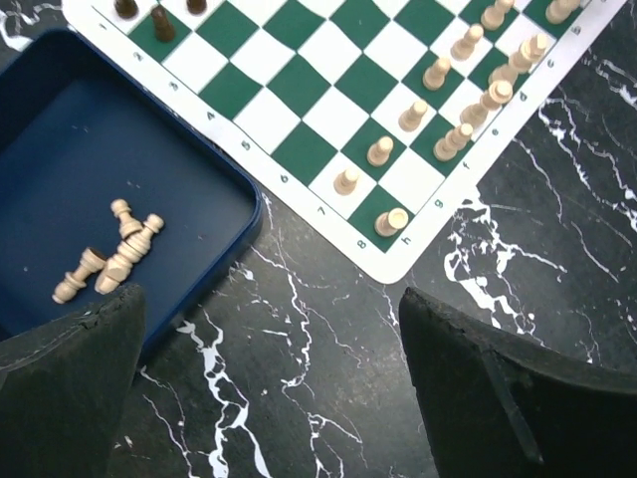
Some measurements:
Prompt: Depth of point (181,230) from the viewer? Use mm. A rough figure will do.
Response: 301

Prompt: which one closer to camera, point (593,229) or point (222,398)?
Response: point (222,398)

Prompt: I want to know how far point (241,281) is from the camera. Use mm. A rough figure will do.
Response: 303

Prompt: Need the closer of point (93,454) and point (339,217) to the camera.
Response: point (93,454)

